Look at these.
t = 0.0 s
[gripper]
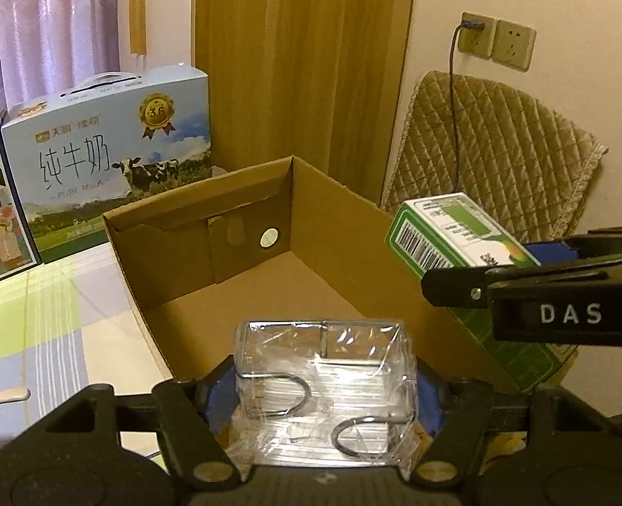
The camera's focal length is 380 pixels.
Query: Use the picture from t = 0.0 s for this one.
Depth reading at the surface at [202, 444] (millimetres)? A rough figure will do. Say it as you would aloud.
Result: Sixty-seven millimetres.
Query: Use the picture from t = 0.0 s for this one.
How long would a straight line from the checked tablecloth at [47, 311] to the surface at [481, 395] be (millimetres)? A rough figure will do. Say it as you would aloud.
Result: Four hundred fifty-four millimetres.
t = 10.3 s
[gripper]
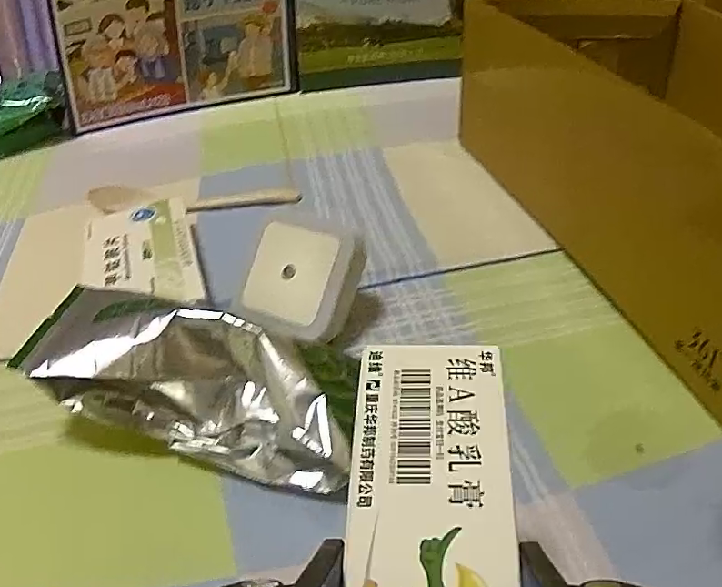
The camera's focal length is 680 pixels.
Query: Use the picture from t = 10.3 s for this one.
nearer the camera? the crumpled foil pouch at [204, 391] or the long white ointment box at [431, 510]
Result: The long white ointment box.
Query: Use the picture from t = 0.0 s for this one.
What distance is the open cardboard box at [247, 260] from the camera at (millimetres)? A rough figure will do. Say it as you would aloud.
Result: Four hundred thirty-seven millimetres.
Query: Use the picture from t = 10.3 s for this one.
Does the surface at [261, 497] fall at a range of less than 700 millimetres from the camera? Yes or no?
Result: Yes.
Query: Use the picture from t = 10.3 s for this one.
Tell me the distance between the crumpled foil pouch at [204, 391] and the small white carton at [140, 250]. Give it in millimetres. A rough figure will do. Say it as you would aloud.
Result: One hundred forty-three millimetres.
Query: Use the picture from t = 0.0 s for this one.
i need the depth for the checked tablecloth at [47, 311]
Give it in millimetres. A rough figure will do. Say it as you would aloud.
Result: Three hundred sixty-eight millimetres.
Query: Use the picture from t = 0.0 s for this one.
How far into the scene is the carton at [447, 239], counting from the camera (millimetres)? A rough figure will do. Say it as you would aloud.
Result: One hundred seventy-seven millimetres.
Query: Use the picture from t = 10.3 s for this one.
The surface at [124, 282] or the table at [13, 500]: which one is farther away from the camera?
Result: The surface at [124, 282].
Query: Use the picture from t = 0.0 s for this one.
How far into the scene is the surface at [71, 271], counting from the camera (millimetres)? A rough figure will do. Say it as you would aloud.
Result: Four hundred twenty-five millimetres.
